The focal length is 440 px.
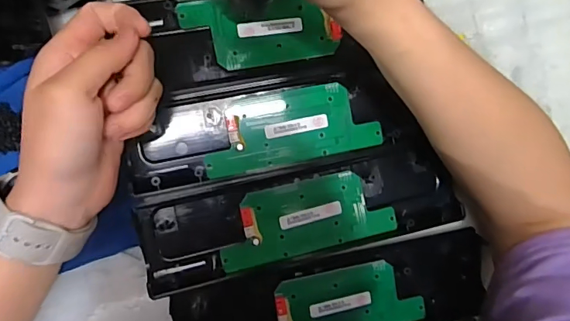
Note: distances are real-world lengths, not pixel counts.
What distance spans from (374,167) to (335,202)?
4.3cm

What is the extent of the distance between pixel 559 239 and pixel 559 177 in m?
0.041

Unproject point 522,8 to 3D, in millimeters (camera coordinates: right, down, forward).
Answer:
(203, -129, 380)

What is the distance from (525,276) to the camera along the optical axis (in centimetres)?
28.5

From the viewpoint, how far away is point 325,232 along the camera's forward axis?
1.127 ft

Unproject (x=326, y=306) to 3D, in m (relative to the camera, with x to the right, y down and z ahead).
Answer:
(0.032, 0.113, 0.343)

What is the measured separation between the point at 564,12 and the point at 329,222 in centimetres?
27.4

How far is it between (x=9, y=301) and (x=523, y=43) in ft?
1.388

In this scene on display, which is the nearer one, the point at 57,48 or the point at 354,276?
the point at 57,48

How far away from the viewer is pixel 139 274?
1.087 feet

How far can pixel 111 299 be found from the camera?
0.328m

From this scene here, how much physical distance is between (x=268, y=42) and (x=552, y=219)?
234 mm

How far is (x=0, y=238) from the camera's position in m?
0.228

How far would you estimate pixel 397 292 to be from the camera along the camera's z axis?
0.361m

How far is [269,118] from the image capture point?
33.8 cm

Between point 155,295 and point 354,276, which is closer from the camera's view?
point 155,295

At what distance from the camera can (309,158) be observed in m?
0.342

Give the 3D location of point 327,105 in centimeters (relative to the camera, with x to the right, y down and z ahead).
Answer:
(3.3, -4.3, 34.3)

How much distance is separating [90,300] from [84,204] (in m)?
0.114

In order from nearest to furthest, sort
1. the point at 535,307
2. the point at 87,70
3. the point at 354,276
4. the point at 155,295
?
the point at 87,70 → the point at 535,307 → the point at 155,295 → the point at 354,276

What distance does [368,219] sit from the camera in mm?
349

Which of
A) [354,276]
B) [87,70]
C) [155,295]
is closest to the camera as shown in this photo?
[87,70]

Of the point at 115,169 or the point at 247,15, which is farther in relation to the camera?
the point at 247,15
